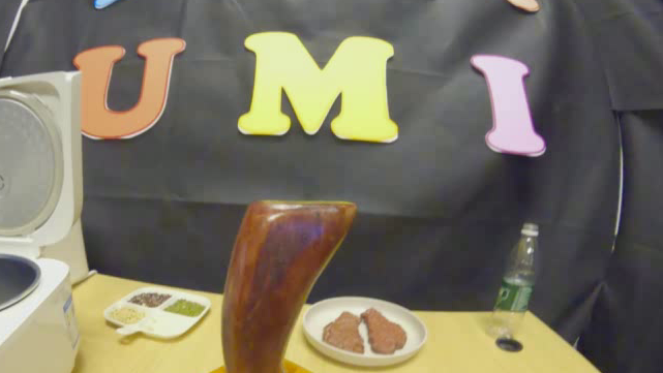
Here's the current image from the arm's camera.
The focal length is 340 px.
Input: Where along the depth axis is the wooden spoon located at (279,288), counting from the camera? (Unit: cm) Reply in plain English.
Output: Maybe 7.7 centimetres.
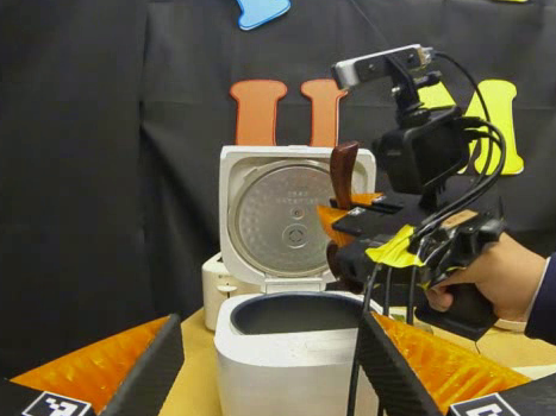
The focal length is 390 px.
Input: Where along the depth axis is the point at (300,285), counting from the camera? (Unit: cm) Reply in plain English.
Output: Maybe 59.8 centimetres.
